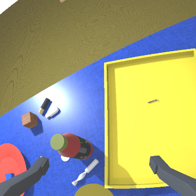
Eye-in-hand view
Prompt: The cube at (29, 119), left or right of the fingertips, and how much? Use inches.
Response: About 7.7 in left.

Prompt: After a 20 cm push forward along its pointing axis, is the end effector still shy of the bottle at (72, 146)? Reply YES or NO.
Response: NO.

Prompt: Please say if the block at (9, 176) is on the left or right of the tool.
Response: left

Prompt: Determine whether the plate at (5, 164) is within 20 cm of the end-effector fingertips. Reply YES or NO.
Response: NO.

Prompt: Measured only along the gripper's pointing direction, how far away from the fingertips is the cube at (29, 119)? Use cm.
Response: The cube at (29, 119) is 26.1 cm ahead.

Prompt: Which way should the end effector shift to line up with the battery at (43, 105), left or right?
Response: Confirmed: left.

